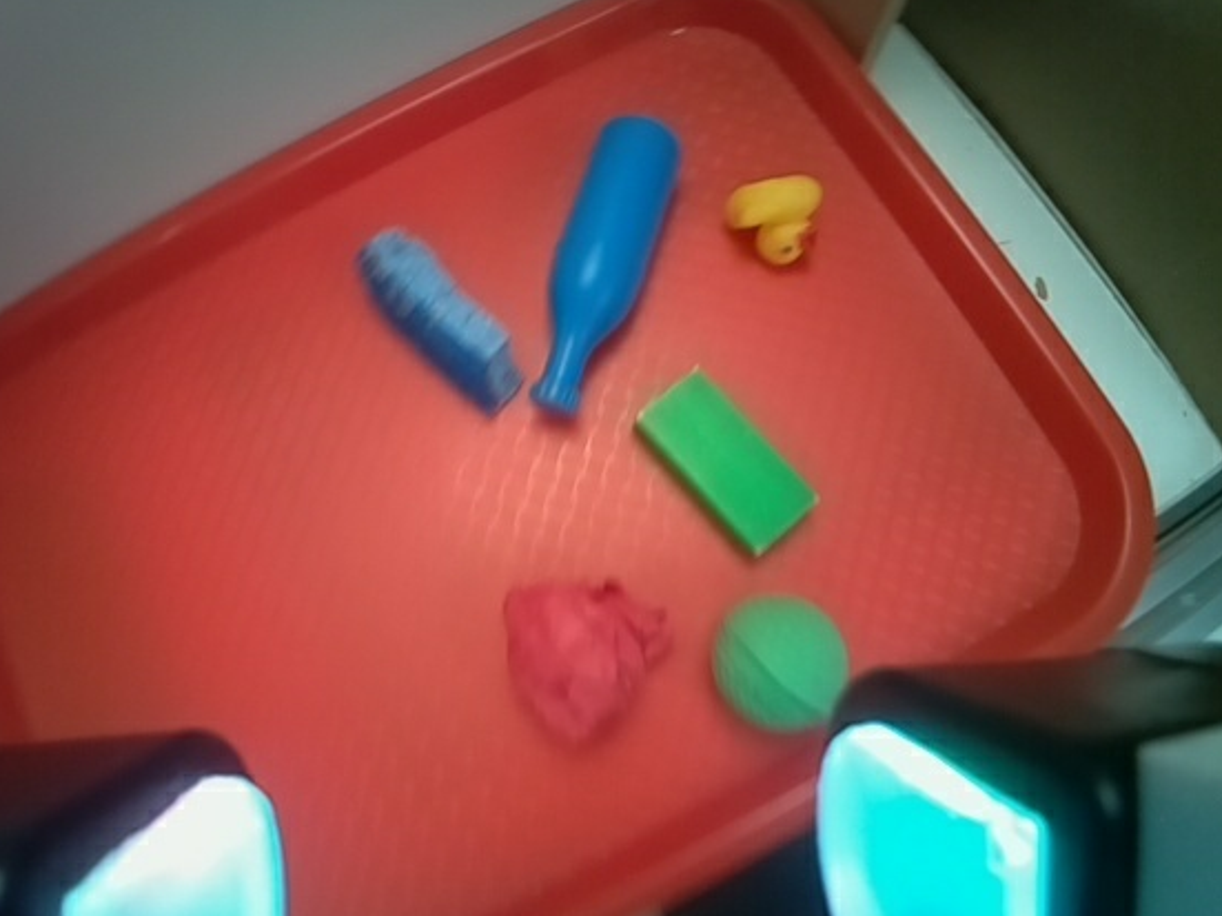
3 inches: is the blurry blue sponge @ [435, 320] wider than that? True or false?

false

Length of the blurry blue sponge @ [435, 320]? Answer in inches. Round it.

It comes to about 3 inches.

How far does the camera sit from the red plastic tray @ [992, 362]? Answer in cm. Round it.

Approximately 27 centimeters.

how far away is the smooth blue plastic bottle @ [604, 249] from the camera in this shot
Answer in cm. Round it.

26 centimeters from the camera.

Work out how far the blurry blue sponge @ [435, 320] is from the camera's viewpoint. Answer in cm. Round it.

I'd say 27 centimeters.

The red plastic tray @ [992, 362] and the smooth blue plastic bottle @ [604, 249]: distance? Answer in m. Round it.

My estimate is 0.15 meters.

